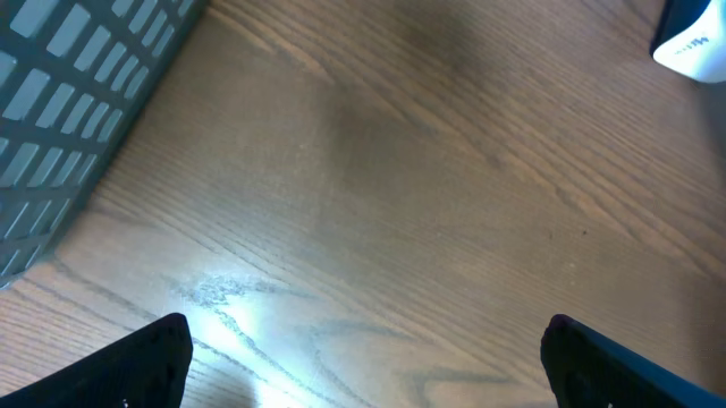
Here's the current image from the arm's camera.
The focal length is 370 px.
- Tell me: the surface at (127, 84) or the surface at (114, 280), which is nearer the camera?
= surface at (127, 84)
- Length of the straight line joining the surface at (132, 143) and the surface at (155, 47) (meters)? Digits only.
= 0.093
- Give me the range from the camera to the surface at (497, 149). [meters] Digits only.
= 0.359
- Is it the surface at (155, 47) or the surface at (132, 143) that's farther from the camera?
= surface at (132, 143)
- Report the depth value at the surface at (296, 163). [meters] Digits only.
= 0.331
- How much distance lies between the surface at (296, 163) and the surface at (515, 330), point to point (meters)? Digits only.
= 0.265
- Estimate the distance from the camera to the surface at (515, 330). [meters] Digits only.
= 0.361
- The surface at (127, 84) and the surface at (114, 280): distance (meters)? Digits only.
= 0.165
